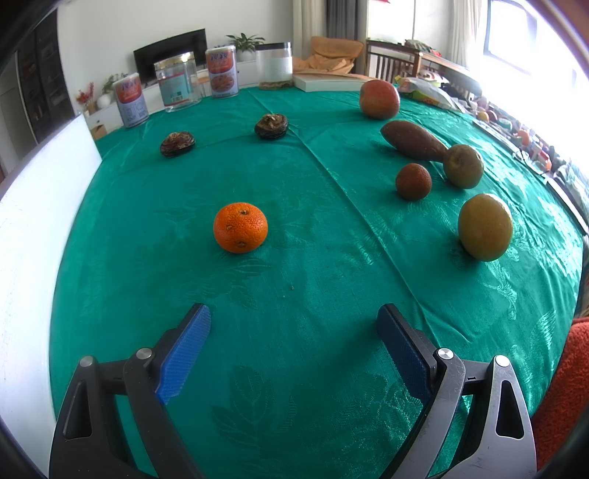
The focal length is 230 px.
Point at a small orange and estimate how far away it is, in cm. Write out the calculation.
Position in the image: (240, 227)
Edges: (213, 227), (267, 227)
Apparent span = 267 - 213 = 54 px
True span ≈ 3.3 cm
Distance = focal length · true span / apparent span = 230 · 3.3 / 54 = 14.1 cm
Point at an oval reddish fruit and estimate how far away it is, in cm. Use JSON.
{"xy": [379, 97], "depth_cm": 25.9}
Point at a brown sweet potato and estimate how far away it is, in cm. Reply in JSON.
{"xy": [408, 137], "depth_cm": 20.6}
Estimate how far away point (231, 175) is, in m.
0.20
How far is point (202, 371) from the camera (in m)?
0.10
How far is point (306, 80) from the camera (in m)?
0.39
